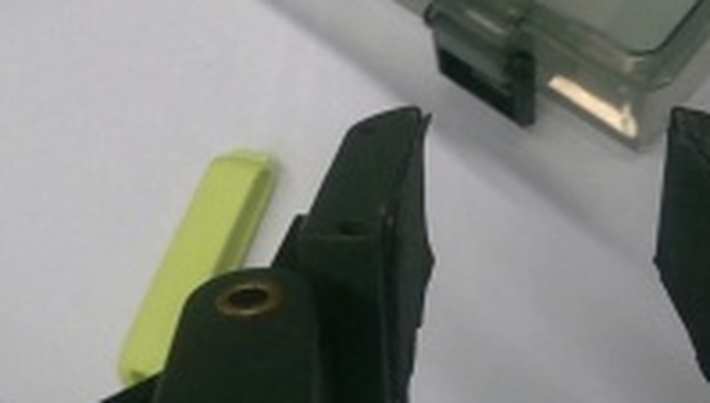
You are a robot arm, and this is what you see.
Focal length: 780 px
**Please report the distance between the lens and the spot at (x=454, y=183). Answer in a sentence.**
It's 17.6 cm away.

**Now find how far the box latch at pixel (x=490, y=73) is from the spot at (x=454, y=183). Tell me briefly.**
Estimated: 2.9 cm.

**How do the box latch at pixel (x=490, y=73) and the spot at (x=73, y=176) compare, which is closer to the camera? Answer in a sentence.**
The box latch at pixel (x=490, y=73) is nearer the lens.

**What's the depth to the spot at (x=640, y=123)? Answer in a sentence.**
The depth is 15.2 cm.

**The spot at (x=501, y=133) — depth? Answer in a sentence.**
It's roughly 17.8 cm from the lens.

